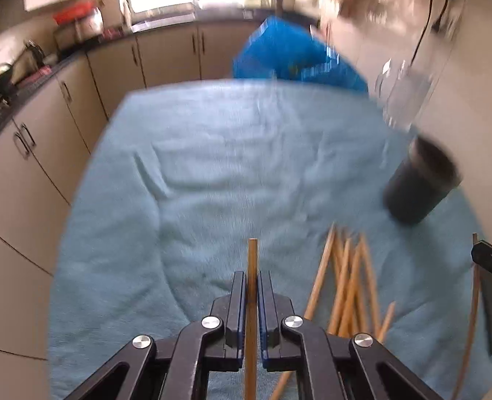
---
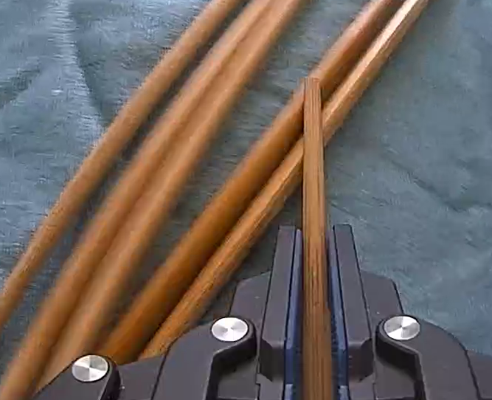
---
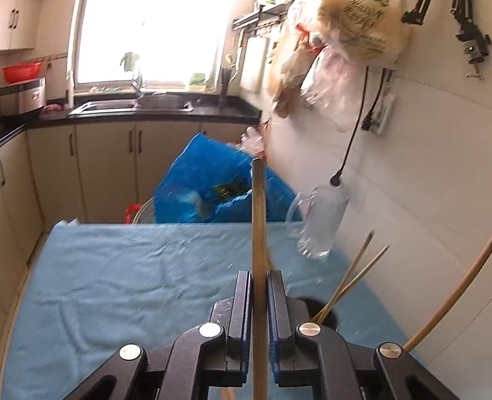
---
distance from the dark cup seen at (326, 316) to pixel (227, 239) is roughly 31.5 centimeters
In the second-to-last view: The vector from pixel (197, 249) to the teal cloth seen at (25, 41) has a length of 9.8 centimeters.
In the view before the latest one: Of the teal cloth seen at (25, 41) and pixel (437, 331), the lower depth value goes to pixel (437, 331).
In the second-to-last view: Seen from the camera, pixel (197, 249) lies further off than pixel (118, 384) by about 5.4 centimeters.
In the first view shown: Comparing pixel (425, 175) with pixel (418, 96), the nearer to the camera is pixel (425, 175).
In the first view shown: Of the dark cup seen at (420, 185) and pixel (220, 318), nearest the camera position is pixel (220, 318).
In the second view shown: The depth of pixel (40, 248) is 12.5 centimeters.
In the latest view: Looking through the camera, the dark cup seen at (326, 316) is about 31.7 centimeters away.
